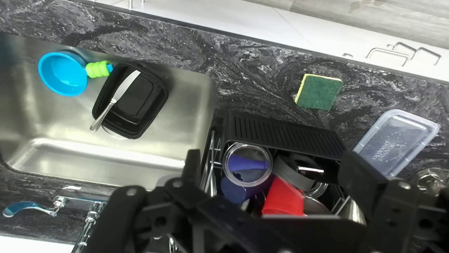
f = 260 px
Could you tell me whether the sponge seen at x=319, y=92 would fit into a gap 20 centimetres wide? Answer: Yes.
Compute the depth of the knife seen at x=117, y=96 in camera coordinates. Answer: 71.6 centimetres.
Please compare the steel sink seen at x=186, y=112 and the sponge seen at x=319, y=92 and say which is nearer to the camera. Answer: The sponge.
